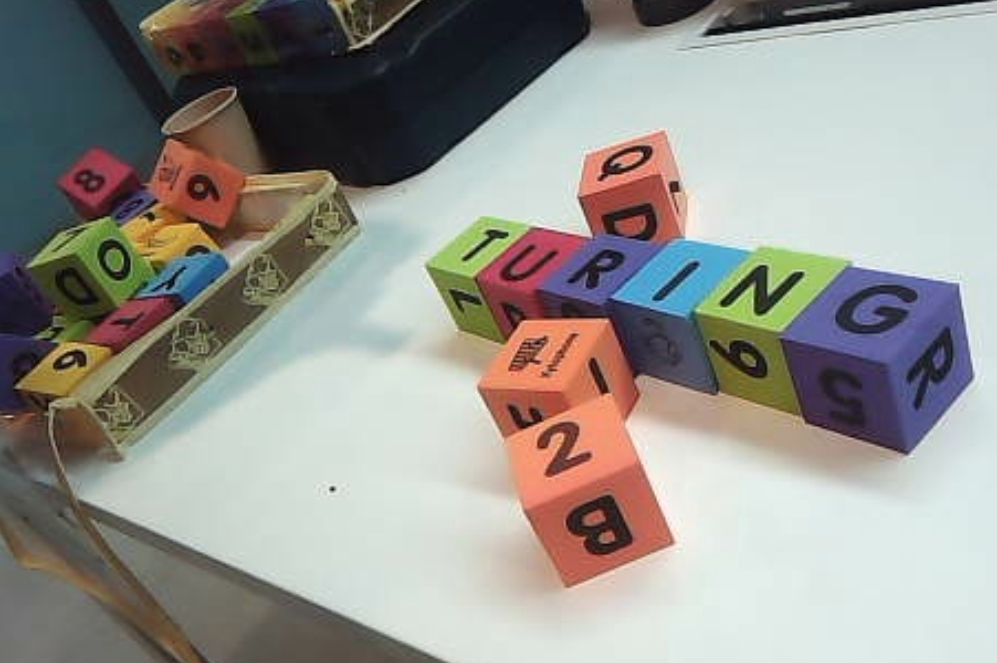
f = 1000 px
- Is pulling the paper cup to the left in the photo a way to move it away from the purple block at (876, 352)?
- yes
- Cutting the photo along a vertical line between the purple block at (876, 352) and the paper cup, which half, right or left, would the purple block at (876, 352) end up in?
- right
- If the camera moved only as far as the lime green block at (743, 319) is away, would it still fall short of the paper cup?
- yes
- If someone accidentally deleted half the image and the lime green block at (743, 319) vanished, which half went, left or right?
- right
